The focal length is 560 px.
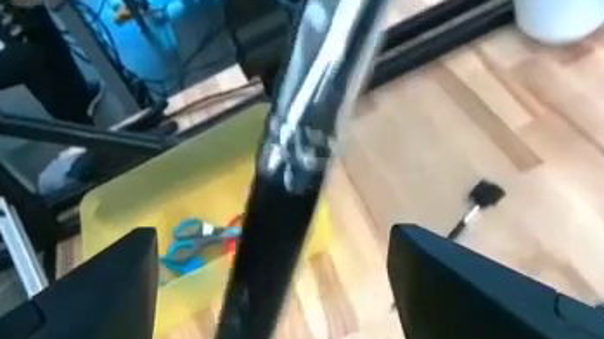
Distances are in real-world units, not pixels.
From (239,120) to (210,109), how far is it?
0.14 meters

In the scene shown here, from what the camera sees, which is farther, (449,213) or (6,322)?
(449,213)

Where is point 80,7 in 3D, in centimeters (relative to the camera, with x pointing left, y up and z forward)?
(66.2, 48.4, 160.5)

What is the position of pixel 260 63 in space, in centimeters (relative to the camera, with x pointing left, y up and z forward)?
(4.6, 11.4, 60.2)

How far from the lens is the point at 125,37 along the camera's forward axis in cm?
275.7

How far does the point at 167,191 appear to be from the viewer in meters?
0.67

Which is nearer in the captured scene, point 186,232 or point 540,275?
point 540,275

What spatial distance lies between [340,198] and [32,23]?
4.689 ft

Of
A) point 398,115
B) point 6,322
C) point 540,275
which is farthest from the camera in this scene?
point 398,115

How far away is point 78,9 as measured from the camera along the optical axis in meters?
1.60

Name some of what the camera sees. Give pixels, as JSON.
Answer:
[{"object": "dark-handled brush", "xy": [277, 199]}]

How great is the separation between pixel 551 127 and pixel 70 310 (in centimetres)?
58.7

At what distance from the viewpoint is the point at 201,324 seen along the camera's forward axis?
557 millimetres

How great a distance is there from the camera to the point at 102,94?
6.645ft

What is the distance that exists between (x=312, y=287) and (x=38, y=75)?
5.233 ft

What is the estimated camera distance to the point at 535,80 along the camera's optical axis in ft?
2.07

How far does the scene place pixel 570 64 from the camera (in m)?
0.63

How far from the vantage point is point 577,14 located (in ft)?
2.01
